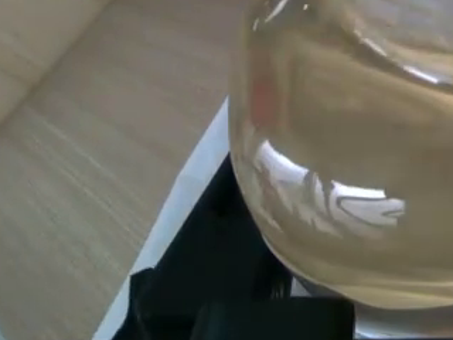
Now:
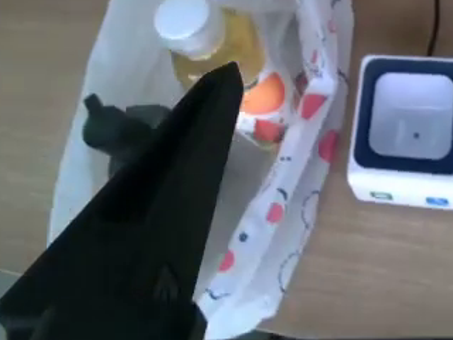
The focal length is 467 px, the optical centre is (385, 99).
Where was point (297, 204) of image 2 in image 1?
out of view
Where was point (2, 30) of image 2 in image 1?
[149, 42]
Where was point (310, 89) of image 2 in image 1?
out of view
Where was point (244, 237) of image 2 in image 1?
out of view
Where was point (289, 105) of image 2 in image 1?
out of view
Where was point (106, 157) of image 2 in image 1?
out of view
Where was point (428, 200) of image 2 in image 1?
out of view
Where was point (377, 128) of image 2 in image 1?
out of view
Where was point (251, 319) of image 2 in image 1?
out of view
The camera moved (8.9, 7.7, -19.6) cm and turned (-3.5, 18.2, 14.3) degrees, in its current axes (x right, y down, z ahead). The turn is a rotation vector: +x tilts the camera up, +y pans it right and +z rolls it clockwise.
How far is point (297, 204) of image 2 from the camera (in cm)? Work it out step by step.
Same point in image 1: out of view, so can't triangulate
Depth by eye ≈ 36.1 cm
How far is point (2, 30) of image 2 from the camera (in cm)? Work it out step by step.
Same point in image 1: (149, 42)
Lens distortion: too large to triangulate
Depth by eye ≈ 54.7 cm
